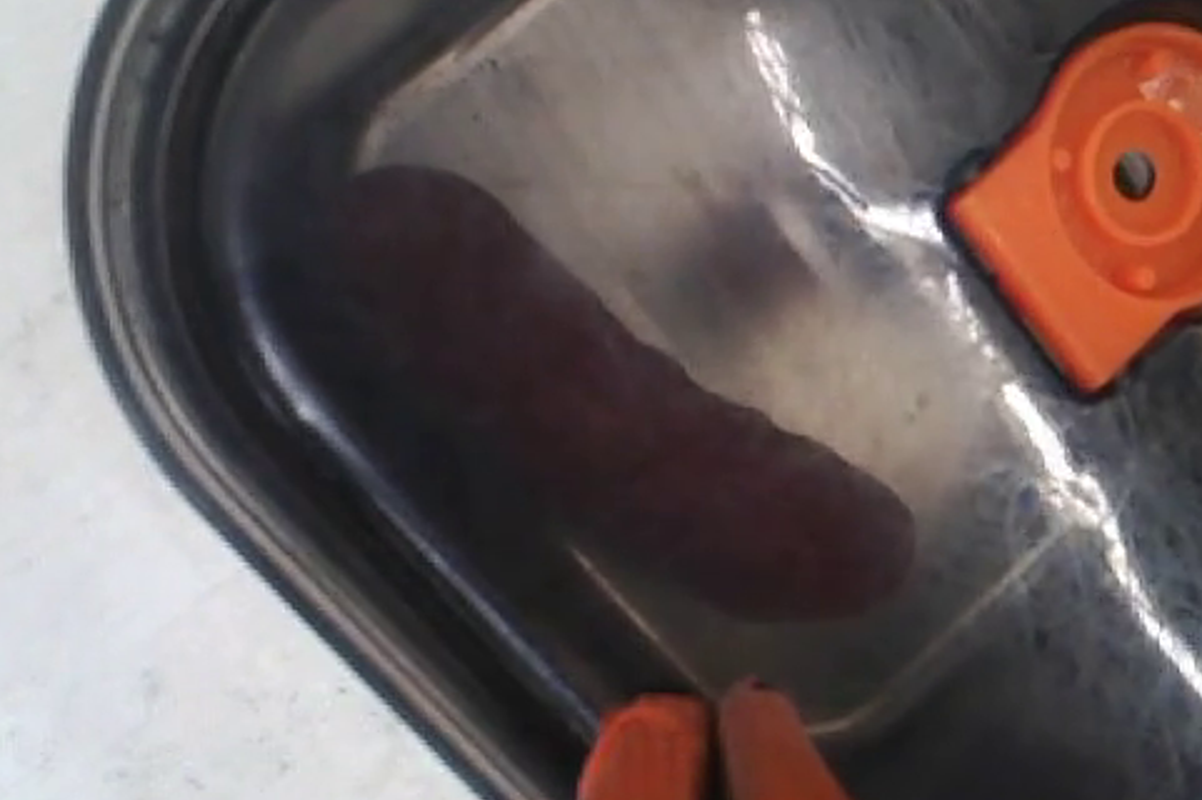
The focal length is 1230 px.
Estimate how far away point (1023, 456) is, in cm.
19.3
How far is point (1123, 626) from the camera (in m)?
0.20
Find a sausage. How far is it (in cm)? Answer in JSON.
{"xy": [586, 401], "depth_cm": 18.0}
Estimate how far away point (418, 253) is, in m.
0.17
